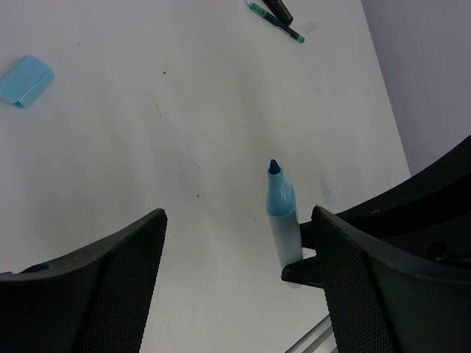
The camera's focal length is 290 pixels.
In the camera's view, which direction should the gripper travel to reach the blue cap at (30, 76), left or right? left
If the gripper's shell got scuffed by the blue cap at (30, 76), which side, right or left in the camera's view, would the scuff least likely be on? right
